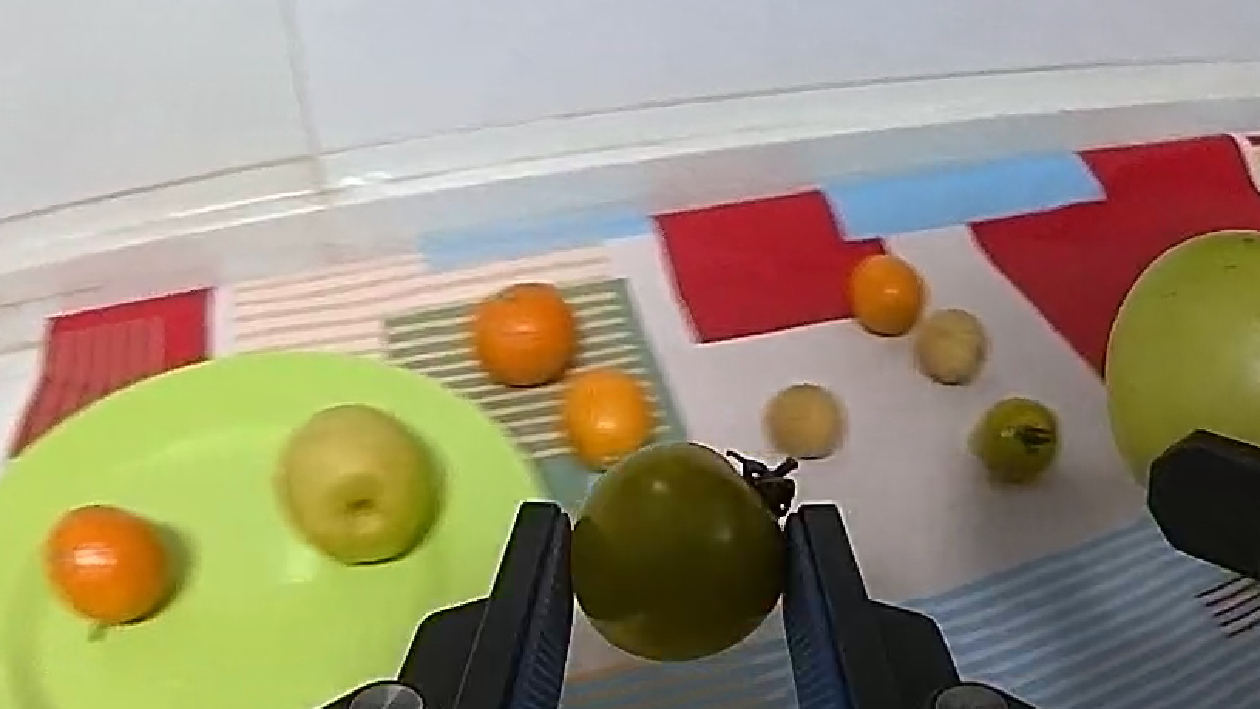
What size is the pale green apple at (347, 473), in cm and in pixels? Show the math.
Real size: about 5.0 cm
Endpoints: (301, 427), (417, 543)
Size in the image = sqrt((417 - 301)^2 + (543 - 427)^2) = 164 px
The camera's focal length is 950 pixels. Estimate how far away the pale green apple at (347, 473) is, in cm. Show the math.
Depth = focal length * real size / size in the image = 950 * 5.0 / 164 = 29.0 cm
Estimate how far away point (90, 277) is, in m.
0.38
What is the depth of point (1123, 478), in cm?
31.6
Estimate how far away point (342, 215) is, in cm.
40.9
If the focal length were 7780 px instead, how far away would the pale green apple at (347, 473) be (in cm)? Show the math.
Depth = focal length * real size / size in the image = 7780 * 5.0 / 164 = 237.2 cm
